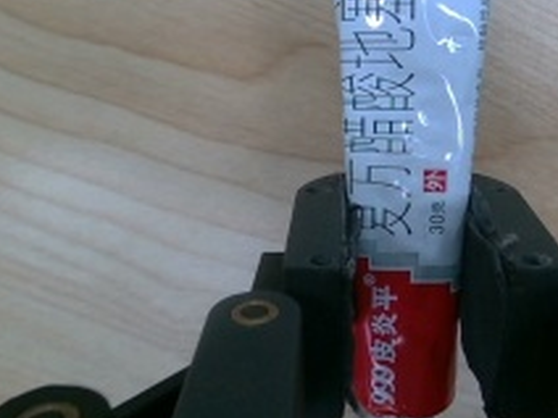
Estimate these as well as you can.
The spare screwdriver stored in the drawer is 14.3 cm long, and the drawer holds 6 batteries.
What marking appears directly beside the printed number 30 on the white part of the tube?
A small red box with a white character
Please report the distance between the lens and the surface at 119,98. (in m)
~0.130 meters
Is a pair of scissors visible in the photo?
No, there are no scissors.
Give me the depth of the table at pixel 64,114. (in m)
~0.134 meters
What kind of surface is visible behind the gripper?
The surface is light-coloured wood with a visible grain.
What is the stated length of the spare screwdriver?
14.3 cm
